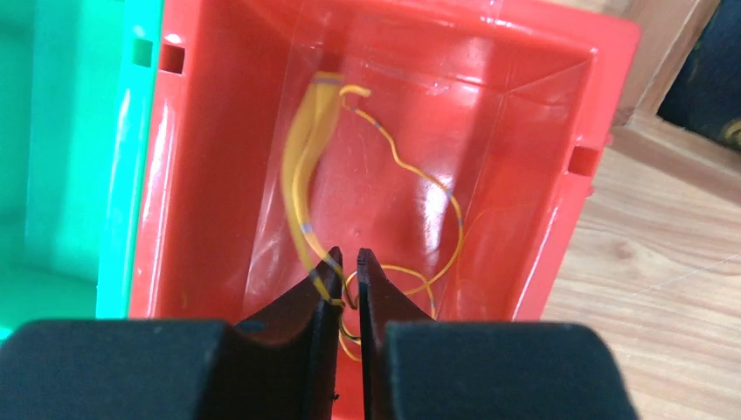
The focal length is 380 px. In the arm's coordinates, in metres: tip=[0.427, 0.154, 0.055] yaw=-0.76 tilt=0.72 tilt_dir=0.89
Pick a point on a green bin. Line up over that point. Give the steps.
Green bin: pixel (78, 44)
Where the gripper would land: (360, 237)
Offset right in the image ~ -0.133 m
Offset up in the image ~ 0.091 m
Image right, in the arm's axes = (cos(yaw), sin(yaw)) = (cos(-0.76), sin(-0.76)) = (0.725, -0.689)
Image up, in the arm's axes = (-sin(yaw), cos(yaw)) = (0.689, 0.725)
Move = offset right * image right + offset up * image up = -0.133 * (0.725, -0.689) + 0.091 * (0.689, 0.725) = (-0.034, 0.158) m
Goal = tip + move = (0.427, 0.154) + (-0.034, 0.158) = (0.393, 0.312) m
Length of the move = sqrt((-0.034)**2 + 0.158**2) = 0.162 m
Lined up before the move (within 0.02 m)? 0.162 >= 0.02, so no
